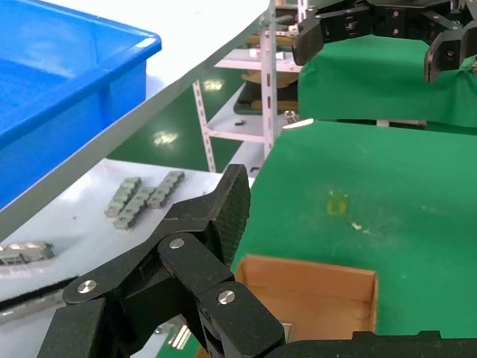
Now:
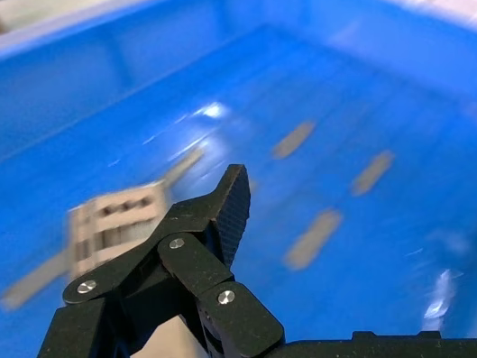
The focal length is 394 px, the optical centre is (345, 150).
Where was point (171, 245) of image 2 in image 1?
on the gripper
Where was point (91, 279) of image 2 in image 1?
on the gripper
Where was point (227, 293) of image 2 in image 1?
on the gripper
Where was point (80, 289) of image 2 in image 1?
on the gripper
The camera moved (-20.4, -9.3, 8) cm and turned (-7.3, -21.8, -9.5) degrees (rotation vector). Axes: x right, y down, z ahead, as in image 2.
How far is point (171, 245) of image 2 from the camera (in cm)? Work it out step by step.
In image 1: it moves with the camera, so can't triangulate
Depth by eye ≈ 10.7 cm
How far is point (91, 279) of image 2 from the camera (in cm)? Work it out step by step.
In image 1: it moves with the camera, so can't triangulate
Depth by eye ≈ 9.5 cm
